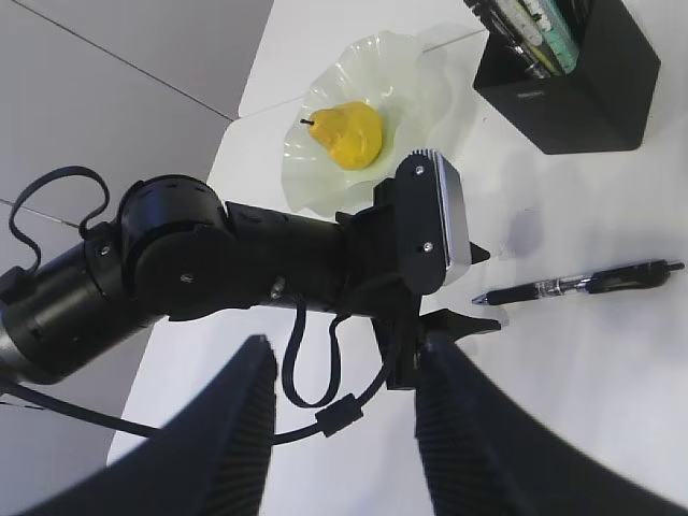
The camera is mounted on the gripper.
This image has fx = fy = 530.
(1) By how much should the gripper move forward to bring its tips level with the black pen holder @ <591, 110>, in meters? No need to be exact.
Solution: 0.24 m
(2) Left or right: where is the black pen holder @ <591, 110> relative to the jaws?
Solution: right
